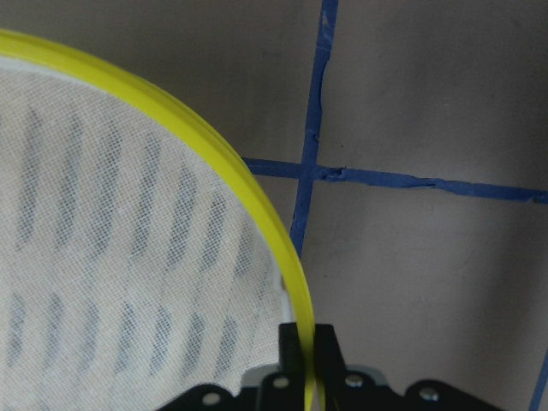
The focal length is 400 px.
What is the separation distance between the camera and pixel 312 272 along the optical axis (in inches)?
10.79

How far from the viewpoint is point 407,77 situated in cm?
25.6

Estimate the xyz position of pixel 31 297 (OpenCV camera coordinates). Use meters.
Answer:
(-0.098, 0.037, 0.160)

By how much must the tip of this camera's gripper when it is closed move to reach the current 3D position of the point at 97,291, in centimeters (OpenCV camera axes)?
(-8.4, -2.3, 0.1)

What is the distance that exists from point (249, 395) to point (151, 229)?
74 millimetres

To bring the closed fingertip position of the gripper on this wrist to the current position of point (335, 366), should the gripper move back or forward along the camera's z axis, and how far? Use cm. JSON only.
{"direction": "back", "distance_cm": 3.6}

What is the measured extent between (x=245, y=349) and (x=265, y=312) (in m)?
0.02

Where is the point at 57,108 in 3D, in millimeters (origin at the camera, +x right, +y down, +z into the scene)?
(-76, -34, 138)

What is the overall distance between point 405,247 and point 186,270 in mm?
177

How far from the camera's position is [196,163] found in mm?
148

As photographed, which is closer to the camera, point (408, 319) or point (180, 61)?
point (180, 61)

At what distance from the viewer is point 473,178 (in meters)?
0.28

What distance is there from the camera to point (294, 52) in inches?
9.44

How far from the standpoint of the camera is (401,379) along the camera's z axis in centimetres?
30.8

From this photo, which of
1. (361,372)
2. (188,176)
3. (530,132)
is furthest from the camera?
(530,132)

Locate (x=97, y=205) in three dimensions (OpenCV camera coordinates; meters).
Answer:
(-0.068, 0.000, 0.153)

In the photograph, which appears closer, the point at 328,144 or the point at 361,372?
the point at 361,372

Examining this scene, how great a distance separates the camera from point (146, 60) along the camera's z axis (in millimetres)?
226

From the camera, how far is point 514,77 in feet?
0.88

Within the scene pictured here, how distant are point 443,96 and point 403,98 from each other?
1.10 inches

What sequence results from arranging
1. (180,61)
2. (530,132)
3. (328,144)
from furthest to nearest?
1. (530,132)
2. (328,144)
3. (180,61)

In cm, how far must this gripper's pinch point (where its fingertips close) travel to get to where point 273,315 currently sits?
1.8

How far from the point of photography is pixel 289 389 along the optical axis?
0.11 m

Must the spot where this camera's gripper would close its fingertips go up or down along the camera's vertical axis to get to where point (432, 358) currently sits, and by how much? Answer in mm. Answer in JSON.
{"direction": "down", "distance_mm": 61}

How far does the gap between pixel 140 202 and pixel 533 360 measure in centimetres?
34.6
